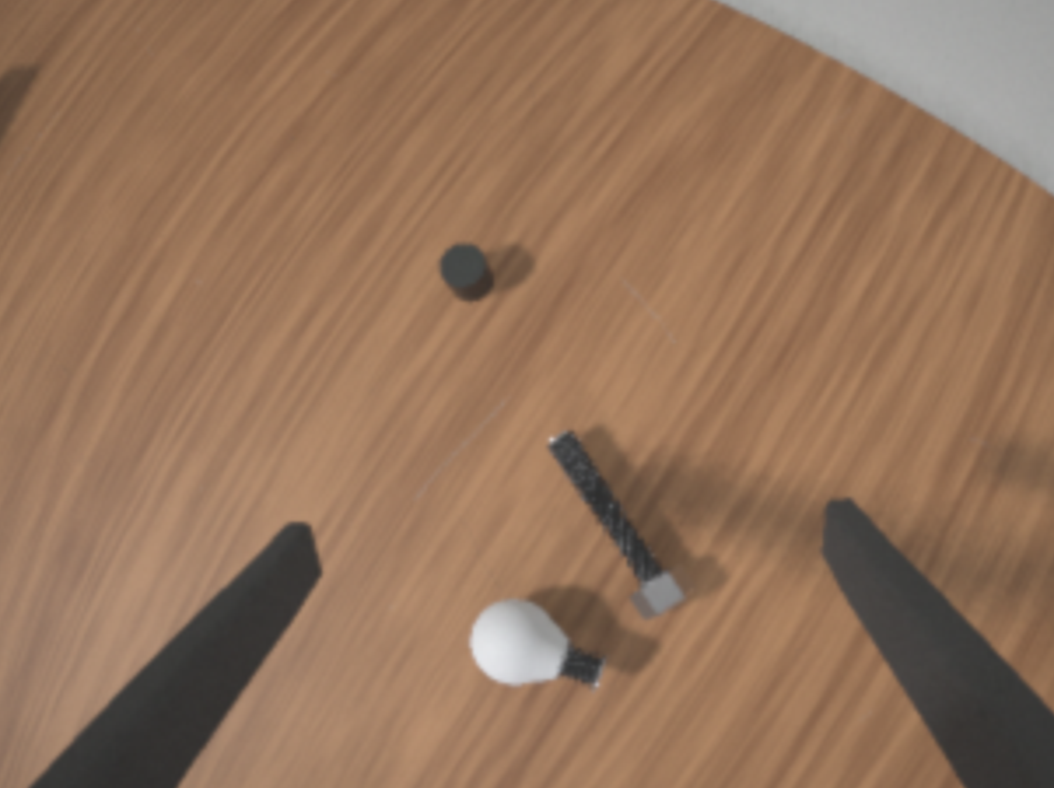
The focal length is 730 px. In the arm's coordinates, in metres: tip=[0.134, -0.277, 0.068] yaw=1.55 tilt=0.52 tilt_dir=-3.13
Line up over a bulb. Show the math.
Bulb: at (530, 646)
Spot straight below the gripper: (589, 545)
Gap right in the image ≈ -0.016 m
Gap up in the image ≈ -0.027 m
Image right, in the arm's axes = (cos(yaw), sin(yaw)) = (cos(1.55), sin(1.55)) = (0.021, 1.000)
Image up, in the arm's axes = (-sin(yaw), cos(yaw)) = (-1.000, 0.021)
Move = gap right · image right + gap up · image up = -0.016 · (0.021, 1.000) + (-0.027) · (-1.000, 0.021) = (0.027, -0.017) m
Goal = tip + move = (0.134, -0.277) + (0.027, -0.017) = (0.161, -0.294) m
Length of the move = √(0.027² + (-0.017)²) = 0.032 m
Already lined up (within 0.02 m)? 0.032 ≥ 0.02, so no
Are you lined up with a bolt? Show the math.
Bolt: at (607, 509)
Spot straight below the gripper: (589, 545)
Gap right in the image ≈ 0.006 m
Gap up in the image ≈ 0.010 m
Image right, in the arm's axes = (cos(yaw), sin(yaw)) = (cos(1.55), sin(1.55)) = (0.021, 1.000)
Image up, in the arm's axes = (-sin(yaw), cos(yaw)) = (-1.000, 0.021)
Move = gap right · image right + gap up · image up = 0.006 · (0.021, 1.000) + 0.010 · (-1.000, 0.021) = (-0.010, 0.006) m
Goal = tip + move = (0.134, -0.277) + (-0.010, 0.006) = (0.124, -0.271) m
Length of the move = √((-0.010)² + 0.006²) = 0.012 m
Lined up (within 0.02 m)? 0.012 < 0.02, so yes
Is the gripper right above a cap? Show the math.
Cap: at (467, 271)
Spot straight below the gripper: (589, 545)
Gap right in the image ≈ -0.034 m
Gap up in the image ≈ 0.084 m
Image right, in the arm's axes = (cos(yaw), sin(yaw)) = (cos(1.55), sin(1.55)) = (0.021, 1.000)
Image up, in the arm's axes = (-sin(yaw), cos(yaw)) = (-1.000, 0.021)
Move = gap right · image right + gap up · image up = -0.034 · (0.021, 1.000) + 0.084 · (-1.000, 0.021) = (-0.085, -0.032) m
Goal = tip + move = (0.134, -0.277) + (-0.085, -0.032) = (0.049, -0.309) m
Length of the move = √((-0.085)² + (-0.032)²) = 0.091 m
Lined up (within 0.02 m)? 0.091 ≥ 0.02, so no
